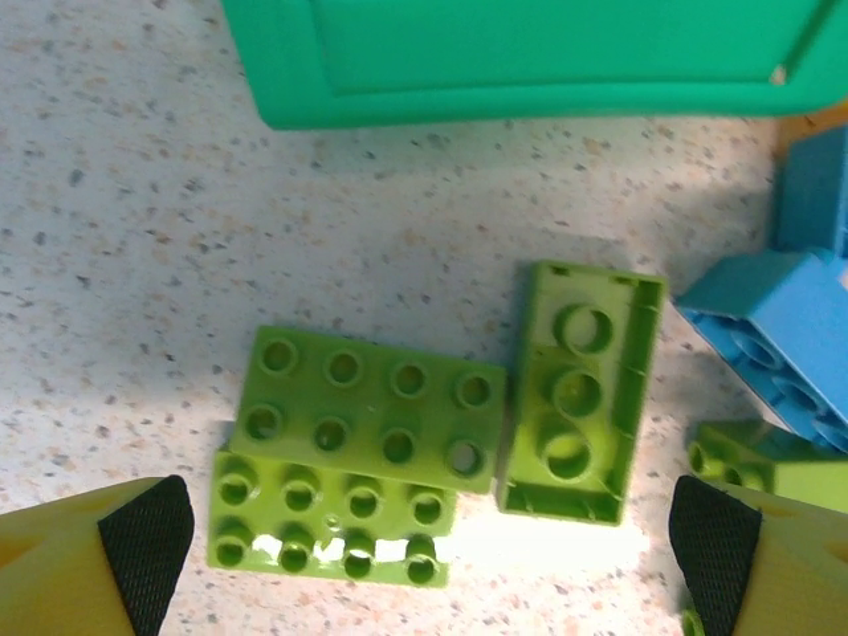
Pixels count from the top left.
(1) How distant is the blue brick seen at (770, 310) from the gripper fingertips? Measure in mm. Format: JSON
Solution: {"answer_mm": 81}
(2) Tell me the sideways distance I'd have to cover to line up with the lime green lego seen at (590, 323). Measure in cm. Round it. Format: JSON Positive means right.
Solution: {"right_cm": 4}
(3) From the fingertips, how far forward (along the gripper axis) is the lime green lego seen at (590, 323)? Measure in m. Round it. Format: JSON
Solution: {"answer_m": 0.05}
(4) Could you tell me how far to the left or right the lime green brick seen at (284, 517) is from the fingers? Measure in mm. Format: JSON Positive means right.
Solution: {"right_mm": -38}
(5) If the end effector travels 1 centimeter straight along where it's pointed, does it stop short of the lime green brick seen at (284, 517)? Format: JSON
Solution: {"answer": true}
